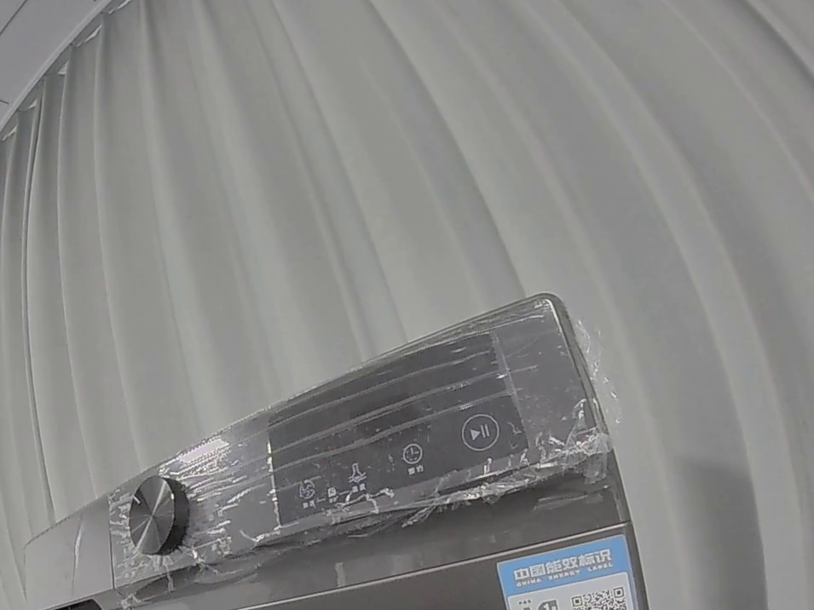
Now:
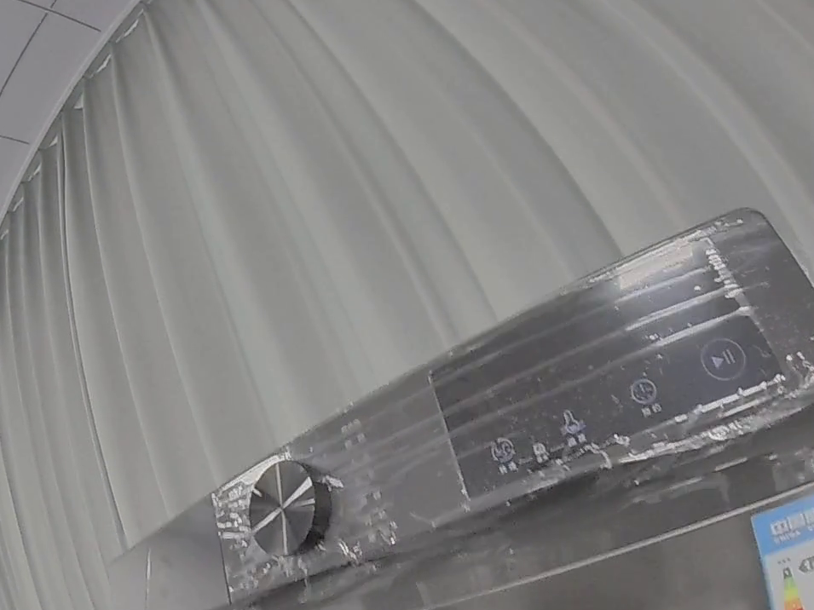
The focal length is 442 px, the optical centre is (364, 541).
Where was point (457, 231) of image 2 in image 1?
[384, 253]
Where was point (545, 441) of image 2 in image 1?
[336, 486]
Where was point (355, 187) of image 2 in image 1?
[301, 196]
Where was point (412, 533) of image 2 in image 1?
[240, 547]
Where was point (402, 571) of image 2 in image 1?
[236, 576]
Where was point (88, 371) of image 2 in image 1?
[33, 343]
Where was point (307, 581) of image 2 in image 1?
[169, 576]
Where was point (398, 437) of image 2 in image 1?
[239, 468]
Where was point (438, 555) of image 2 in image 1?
[261, 567]
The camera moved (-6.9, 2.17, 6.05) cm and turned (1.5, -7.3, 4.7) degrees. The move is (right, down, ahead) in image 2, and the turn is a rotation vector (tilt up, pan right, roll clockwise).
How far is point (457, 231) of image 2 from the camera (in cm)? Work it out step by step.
In image 1: (384, 253)
Lens distortion: too large to triangulate
Depth by eye ≈ 60.5 cm
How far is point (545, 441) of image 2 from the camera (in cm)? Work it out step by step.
In image 1: (336, 486)
Lens distortion: too large to triangulate
Depth by eye ≈ 19.4 cm
